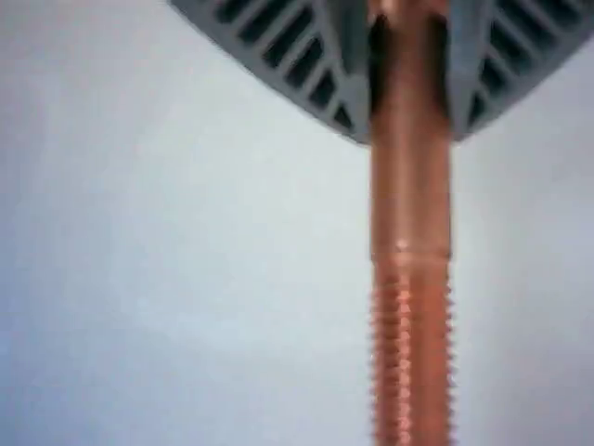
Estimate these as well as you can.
- Does the spot at (300, 359) sit beyond the 100 mm mark from the camera? (Y/N)
- Y
- Determine the distance from the spot at (300, 359) to the spot at (300, 355).
- They're about 2 mm apart.
- Find the depth of the spot at (339, 265).
- About 184 mm.
- the depth at the spot at (300, 355)?
- I'd estimate 206 mm.
- The spot at (563, 177) — depth?
- 168 mm.
